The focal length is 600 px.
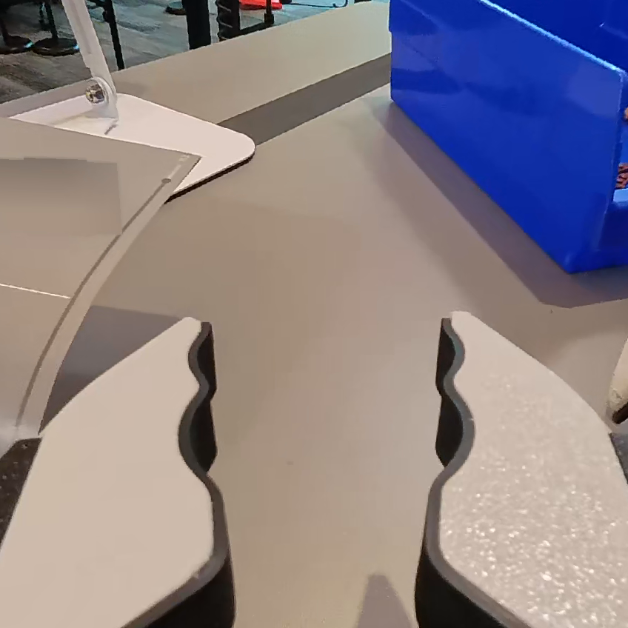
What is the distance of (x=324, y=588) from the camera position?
17.6 centimetres

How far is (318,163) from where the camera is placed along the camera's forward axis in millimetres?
414

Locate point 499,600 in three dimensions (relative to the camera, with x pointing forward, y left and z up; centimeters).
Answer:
(6.4, -2.1, -3.3)

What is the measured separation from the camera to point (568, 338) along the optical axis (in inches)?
10.81

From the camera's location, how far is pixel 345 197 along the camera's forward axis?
0.38 meters

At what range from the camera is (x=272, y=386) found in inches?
9.62

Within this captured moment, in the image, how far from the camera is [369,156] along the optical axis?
0.43 meters

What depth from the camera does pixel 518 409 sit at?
95 millimetres

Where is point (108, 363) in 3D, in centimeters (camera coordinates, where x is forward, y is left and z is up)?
(25.4, 8.5, -2.2)

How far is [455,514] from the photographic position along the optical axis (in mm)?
75

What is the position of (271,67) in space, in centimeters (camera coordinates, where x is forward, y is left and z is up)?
(57.3, 3.6, 22.3)

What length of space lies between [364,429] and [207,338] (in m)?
0.12

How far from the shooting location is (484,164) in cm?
38.0
